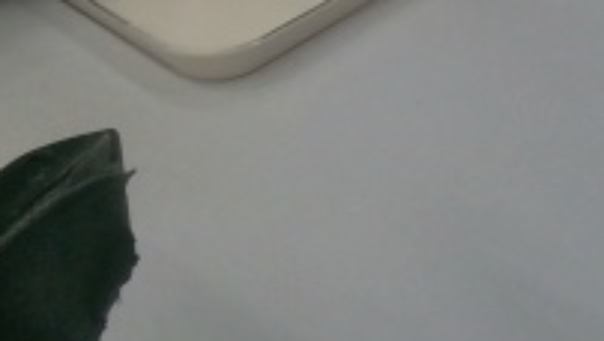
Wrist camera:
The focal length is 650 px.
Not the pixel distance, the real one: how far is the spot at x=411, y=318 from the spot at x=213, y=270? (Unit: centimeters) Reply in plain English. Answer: I get 6.1 centimetres.
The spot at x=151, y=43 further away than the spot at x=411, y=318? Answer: Yes
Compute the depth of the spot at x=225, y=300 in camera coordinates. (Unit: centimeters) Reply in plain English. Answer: Somewhere near 19.6 centimetres.
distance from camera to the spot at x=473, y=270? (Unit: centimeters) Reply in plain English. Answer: 19.6 centimetres, roughly.
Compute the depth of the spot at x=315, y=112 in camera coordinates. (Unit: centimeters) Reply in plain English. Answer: It's 25.3 centimetres away.
